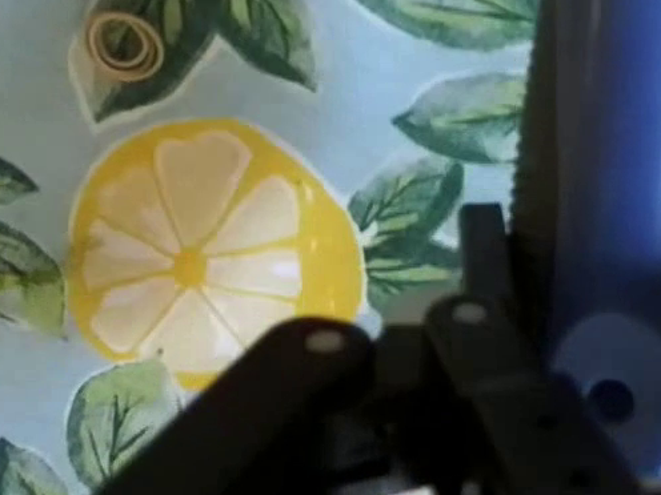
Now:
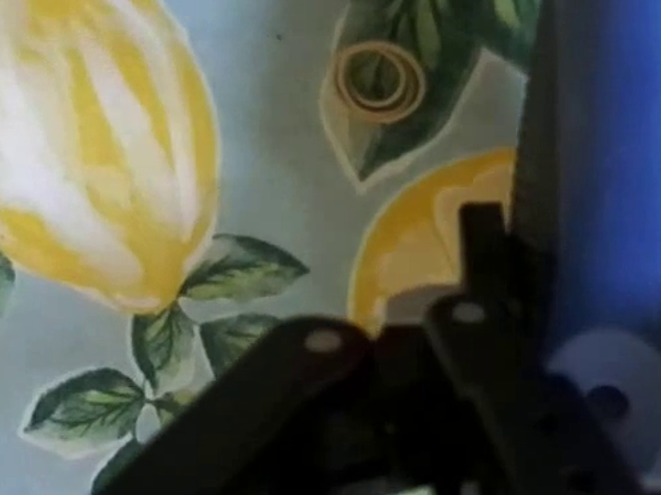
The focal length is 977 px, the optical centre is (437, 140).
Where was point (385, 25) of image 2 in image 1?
[137, 2]
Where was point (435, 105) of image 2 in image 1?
[169, 74]
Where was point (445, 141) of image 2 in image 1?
[174, 103]
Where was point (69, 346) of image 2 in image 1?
out of view
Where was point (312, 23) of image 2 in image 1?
out of view
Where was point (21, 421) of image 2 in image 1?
out of view
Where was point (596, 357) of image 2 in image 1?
moved
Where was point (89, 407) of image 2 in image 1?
out of view
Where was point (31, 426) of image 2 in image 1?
out of view
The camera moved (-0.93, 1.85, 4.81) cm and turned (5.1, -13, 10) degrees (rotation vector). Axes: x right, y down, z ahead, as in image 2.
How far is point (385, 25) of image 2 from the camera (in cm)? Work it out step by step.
Same point in image 1: (137, 2)
Lens distortion: small
Without the rotation = (137, 2) rotated by (-5.1, 13, -10) degrees = (357, 126)
Parallax in y = 126 - 25 = 101 px
Pixels from centre = 126 - 140 = -14 px
Depth = (focal length * move down - pixels from centre * move ahead) / parallax = (977 * 1.85 - (-14) * 4.81) / 101 = (1807.45 - (-67.34)) / 101 = 1874.79 / 101 = 18.6 cm
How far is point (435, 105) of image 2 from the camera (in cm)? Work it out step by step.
Same point in image 1: (169, 74)
Lens distortion: small
Without the rotation = (169, 74) rotated by (-5.1, 13, -10) degrees = (397, 189)
Parallax in y = 189 - 105 = 84 px
Pixels from centre = 189 - 140 = 49 px
Depth = (focal length * move down - pixels from centre * move ahead) / parallax = (977 * 1.85 - 49 * 4.81) / 84 = (1807.45 - 235.69) / 84 = 1571.76 / 84 = 18.7 cm
